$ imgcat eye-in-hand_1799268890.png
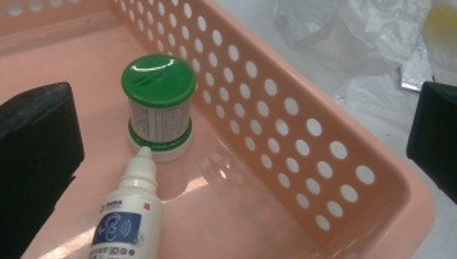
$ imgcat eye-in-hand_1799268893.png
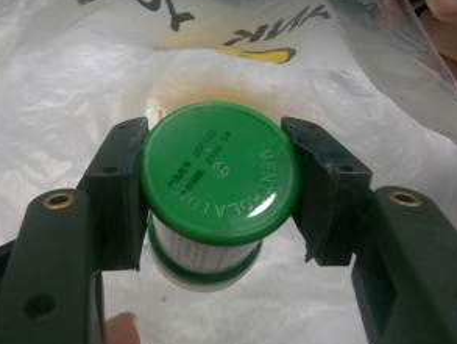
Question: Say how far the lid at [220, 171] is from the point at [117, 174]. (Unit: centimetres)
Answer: 2.2 centimeters

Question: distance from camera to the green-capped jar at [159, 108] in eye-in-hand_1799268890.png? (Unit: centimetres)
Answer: 16.8 centimeters

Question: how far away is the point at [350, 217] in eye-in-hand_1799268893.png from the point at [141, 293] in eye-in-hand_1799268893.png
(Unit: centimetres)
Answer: 14.5 centimeters

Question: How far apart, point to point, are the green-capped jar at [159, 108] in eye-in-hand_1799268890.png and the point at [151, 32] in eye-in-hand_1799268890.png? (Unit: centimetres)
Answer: 10.1 centimeters

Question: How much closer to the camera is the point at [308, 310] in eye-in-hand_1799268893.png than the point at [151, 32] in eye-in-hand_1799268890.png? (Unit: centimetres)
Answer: 5.2 centimeters

